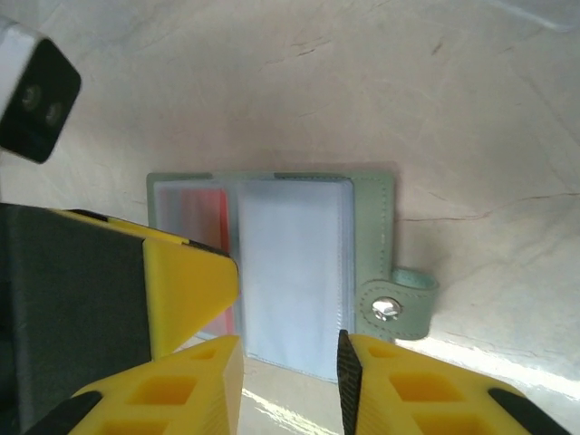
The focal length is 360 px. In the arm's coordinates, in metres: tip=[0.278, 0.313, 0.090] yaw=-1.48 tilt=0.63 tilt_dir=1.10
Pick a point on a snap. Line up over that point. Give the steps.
Snap: pixel (387, 309)
Going straight down, the gripper lands at: (377, 280)
Error right in the image ≈ 0.005 m
Error up in the image ≈ -0.012 m
Image right, in the arm's axes = (cos(yaw), sin(yaw)) = (cos(-1.48), sin(-1.48)) = (0.091, -0.996)
Image up, in the arm's axes = (-sin(yaw), cos(yaw)) = (0.996, 0.091)
Move = error right · image right + error up · image up = 0.005 · (0.091, -0.996) + (-0.012) · (0.996, 0.091) = (-0.011, -0.006) m
Target = tip + move = (0.278, 0.313) + (-0.011, -0.006) = (0.267, 0.307) m
Length of the move = √((-0.011)² + (-0.006)²) = 0.013 m
Lined up to begin with (within 0.02 m)? 0.013 < 0.02, so yes
